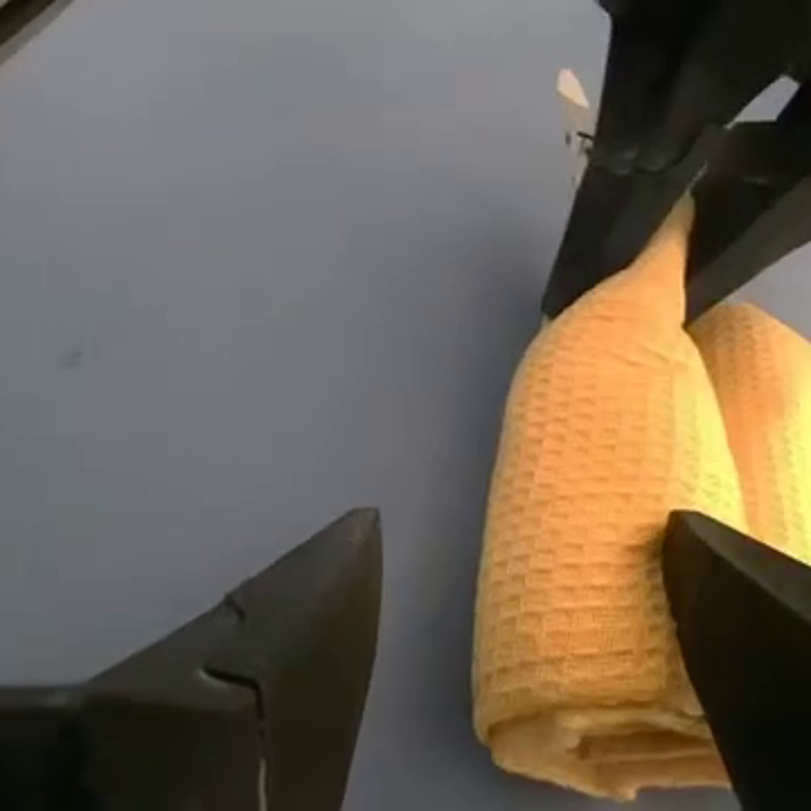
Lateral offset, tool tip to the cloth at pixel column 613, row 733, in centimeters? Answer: Right: 1.2 centimeters
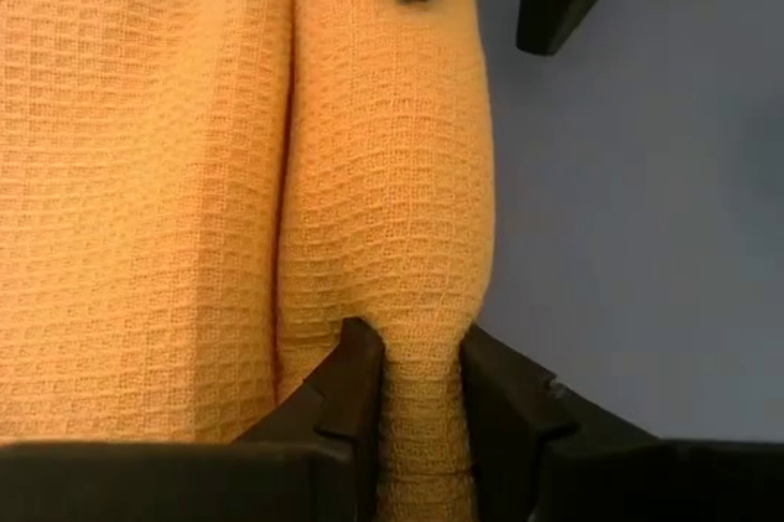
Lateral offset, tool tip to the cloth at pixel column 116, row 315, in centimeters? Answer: Left: 6.1 centimeters
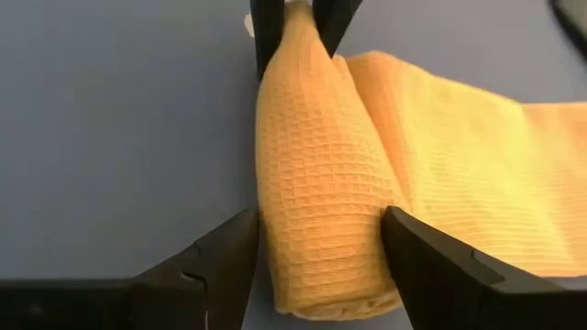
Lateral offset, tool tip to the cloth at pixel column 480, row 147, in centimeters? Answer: Right: 11.2 centimeters
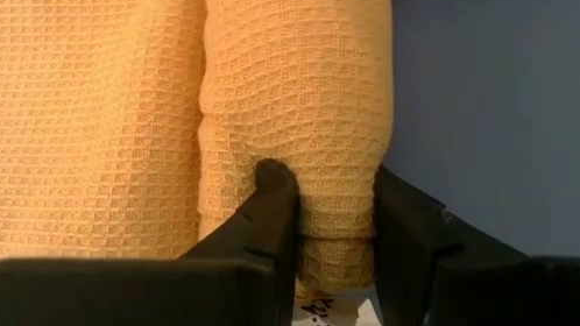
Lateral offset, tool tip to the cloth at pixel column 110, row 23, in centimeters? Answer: Left: 6.8 centimeters
